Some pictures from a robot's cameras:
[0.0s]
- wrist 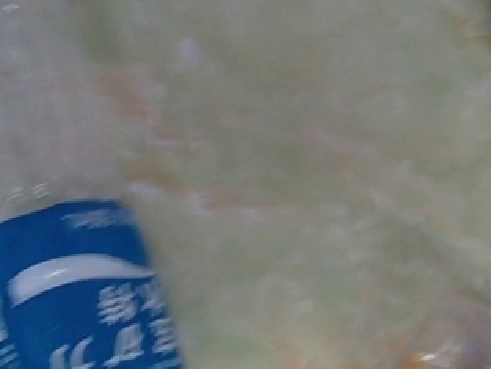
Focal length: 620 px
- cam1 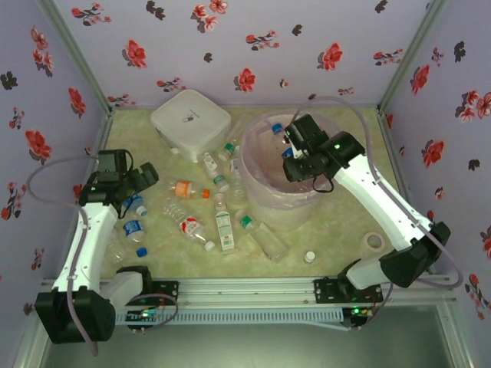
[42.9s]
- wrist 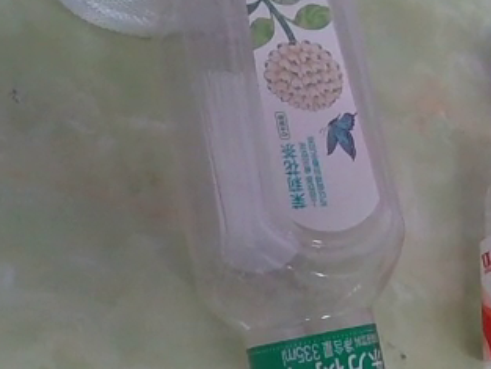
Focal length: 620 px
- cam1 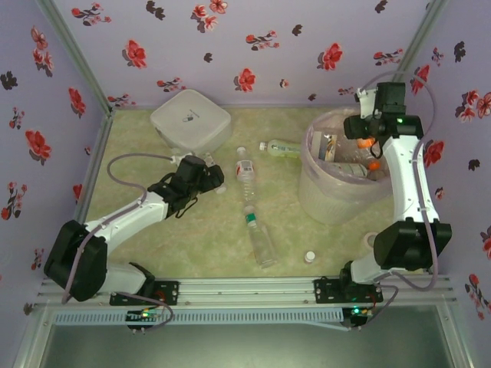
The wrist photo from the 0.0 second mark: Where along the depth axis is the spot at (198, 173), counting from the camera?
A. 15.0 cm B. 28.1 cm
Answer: B
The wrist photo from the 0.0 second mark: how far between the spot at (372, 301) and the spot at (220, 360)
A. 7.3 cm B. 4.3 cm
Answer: A
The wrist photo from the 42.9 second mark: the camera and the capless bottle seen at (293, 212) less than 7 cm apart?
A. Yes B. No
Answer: B
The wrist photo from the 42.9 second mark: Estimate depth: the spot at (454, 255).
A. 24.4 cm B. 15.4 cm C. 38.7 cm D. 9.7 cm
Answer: A
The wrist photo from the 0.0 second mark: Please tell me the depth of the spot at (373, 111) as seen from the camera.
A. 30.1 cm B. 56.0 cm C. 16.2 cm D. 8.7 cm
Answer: A
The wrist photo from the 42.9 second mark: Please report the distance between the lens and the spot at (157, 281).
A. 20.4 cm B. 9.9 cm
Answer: A
